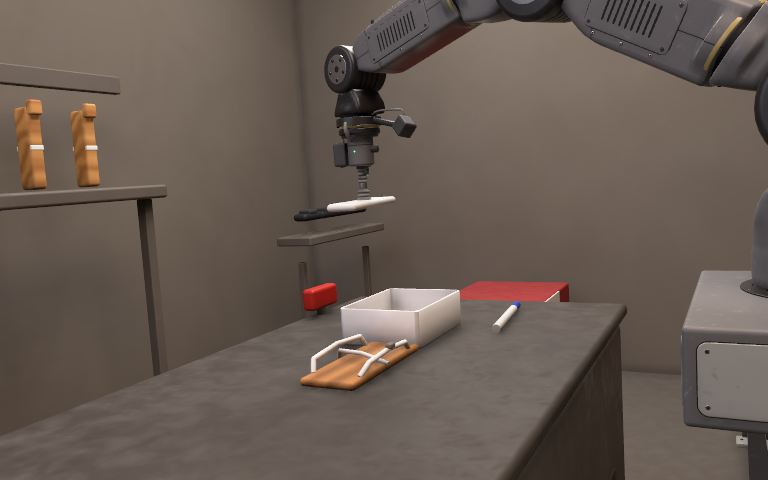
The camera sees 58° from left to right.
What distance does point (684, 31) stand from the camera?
66.6cm

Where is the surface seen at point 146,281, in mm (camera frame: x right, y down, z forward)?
(-643, 112, 1860)

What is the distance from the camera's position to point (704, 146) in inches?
94.94

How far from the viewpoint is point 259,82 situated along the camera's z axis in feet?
9.388

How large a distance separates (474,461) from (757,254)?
0.333 metres

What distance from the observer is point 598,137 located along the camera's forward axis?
256.9cm

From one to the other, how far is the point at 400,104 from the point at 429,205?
446mm

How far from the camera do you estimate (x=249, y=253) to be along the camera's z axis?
2788mm

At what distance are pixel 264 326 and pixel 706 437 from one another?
169.8 cm

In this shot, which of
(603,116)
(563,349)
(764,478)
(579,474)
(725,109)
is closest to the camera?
(579,474)

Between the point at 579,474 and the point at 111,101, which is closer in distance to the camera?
the point at 579,474

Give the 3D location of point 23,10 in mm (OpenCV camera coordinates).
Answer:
(-1003, -639, 1913)

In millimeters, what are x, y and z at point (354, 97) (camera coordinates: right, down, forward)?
(-44, -211, 1017)

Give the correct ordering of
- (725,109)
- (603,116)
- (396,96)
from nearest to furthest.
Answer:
(725,109), (603,116), (396,96)

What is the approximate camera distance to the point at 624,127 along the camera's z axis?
2.524m

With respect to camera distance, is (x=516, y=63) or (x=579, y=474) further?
(x=516, y=63)

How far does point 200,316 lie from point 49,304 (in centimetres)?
63.2

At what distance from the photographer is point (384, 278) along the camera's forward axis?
3.047m

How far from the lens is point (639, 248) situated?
2.548m

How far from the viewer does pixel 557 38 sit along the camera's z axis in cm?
259.5

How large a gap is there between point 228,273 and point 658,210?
1630 millimetres

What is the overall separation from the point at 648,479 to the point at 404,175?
160.9 cm

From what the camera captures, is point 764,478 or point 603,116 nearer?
point 764,478
